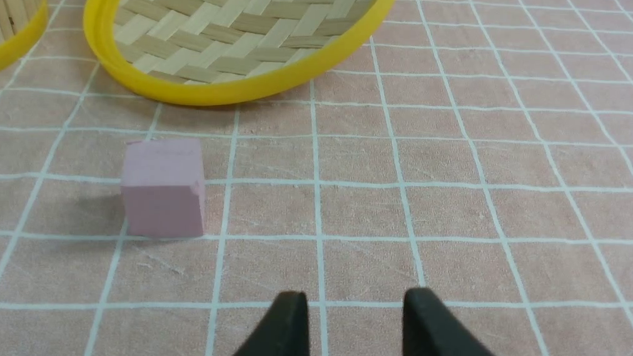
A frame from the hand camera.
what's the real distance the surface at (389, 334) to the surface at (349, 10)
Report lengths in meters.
0.218 m.

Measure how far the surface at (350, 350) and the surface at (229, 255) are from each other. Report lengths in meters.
0.077 m.

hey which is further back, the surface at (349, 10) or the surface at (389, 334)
The surface at (349, 10).

